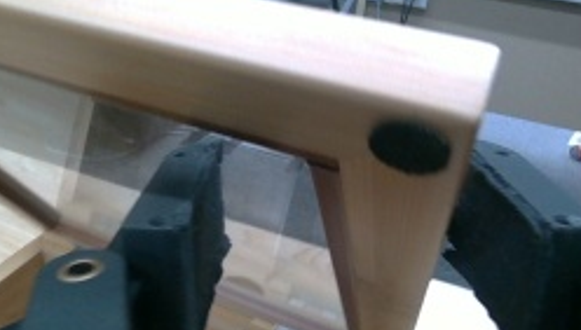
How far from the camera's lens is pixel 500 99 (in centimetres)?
147.8

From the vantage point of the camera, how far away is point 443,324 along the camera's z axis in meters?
0.381

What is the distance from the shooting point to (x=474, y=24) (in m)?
1.393

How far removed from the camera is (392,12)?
4.712ft

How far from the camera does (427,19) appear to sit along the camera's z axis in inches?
56.18

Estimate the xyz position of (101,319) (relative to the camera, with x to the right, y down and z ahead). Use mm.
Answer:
(-21, 17, 58)

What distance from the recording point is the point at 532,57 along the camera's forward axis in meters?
1.384

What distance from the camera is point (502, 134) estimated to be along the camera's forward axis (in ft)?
6.913

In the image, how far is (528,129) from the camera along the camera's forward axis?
7.118 ft

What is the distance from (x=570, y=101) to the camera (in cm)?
141.3
